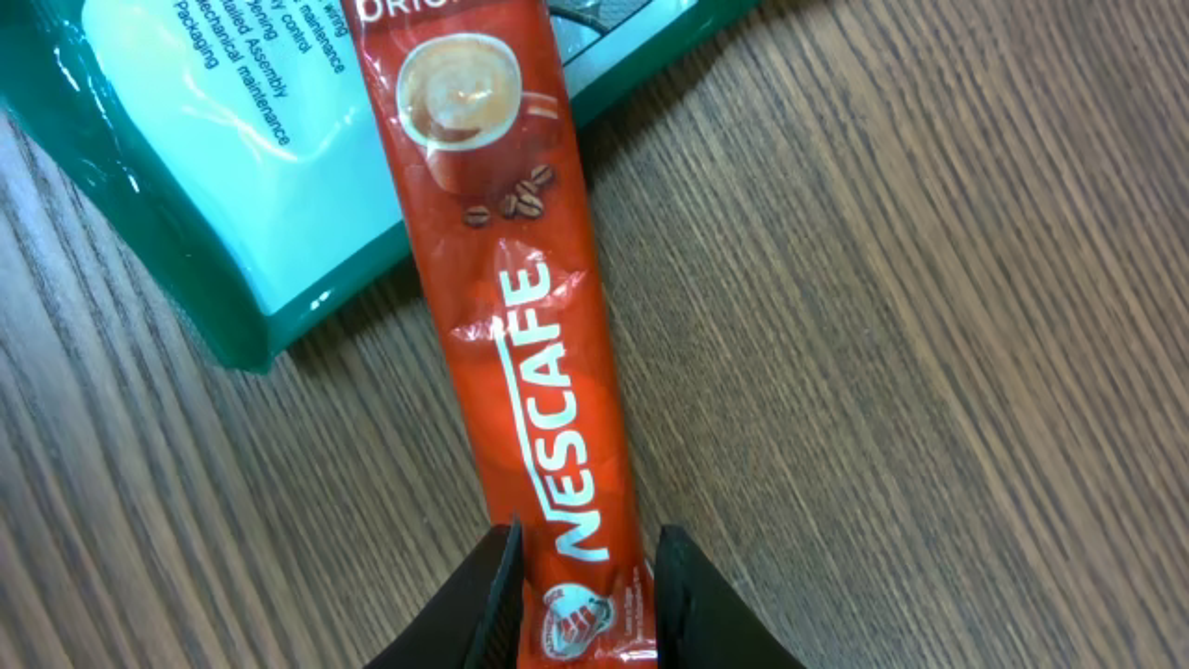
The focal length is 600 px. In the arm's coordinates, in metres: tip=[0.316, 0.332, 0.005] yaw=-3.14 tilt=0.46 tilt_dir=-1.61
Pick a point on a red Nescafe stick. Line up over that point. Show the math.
Red Nescafe stick: pixel (511, 318)
Going straight down, the gripper lands at: (587, 554)
Error right in the picture ≈ -0.012 m
Error up in the picture ≈ 0.037 m
Picture right, in the arm's axes = (cos(yaw), sin(yaw)) = (cos(-3.14), sin(-3.14)) = (-1.000, -0.002)
Picture up, in the arm's axes = (-sin(yaw), cos(yaw)) = (0.002, -1.000)
Move = error right × picture right + error up × picture up = -0.012 × (-1.000, -0.002) + 0.037 × (0.002, -1.000) = (0.012, -0.037) m
Target = tip + move = (0.316, 0.332) + (0.012, -0.037) = (0.328, 0.295) m
Distance to move = √(0.012² + (-0.037)²) = 0.039 m
Already lined up (within 0.02 m)? 0.039 ≥ 0.02, so no
